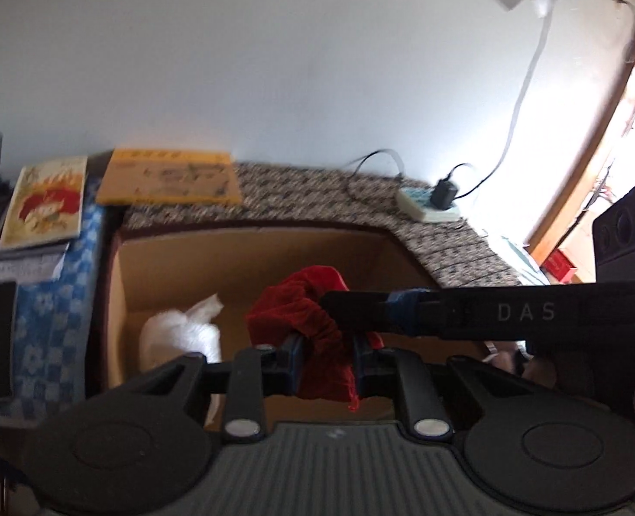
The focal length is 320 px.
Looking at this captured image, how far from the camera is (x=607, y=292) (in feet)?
0.22

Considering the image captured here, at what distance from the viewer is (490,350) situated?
0.853ft

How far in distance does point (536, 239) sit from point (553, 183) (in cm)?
36.7

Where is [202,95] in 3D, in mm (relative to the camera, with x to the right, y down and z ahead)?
(-228, -313, 541)

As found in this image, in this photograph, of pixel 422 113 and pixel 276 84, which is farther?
pixel 422 113

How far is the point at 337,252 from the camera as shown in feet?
1.29

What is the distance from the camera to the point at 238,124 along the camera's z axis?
0.61 meters

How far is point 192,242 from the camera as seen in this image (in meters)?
0.30

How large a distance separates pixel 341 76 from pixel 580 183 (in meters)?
1.41

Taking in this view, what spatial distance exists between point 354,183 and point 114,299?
60.7 cm

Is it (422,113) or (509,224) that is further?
(509,224)

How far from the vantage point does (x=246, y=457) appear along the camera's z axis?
52 millimetres

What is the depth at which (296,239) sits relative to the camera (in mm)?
360

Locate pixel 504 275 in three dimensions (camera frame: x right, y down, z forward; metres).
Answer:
(0.408, 0.039, 0.621)

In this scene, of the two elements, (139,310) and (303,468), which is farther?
(139,310)

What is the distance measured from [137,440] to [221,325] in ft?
0.98

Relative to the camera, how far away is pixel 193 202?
0.50 meters
